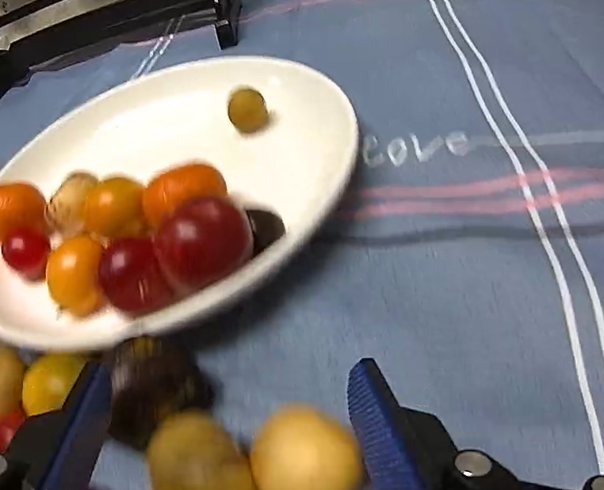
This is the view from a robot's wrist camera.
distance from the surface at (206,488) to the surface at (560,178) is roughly 21.8 cm
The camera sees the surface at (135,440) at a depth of 16.6 cm.
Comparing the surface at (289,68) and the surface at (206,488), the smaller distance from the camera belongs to the surface at (206,488).
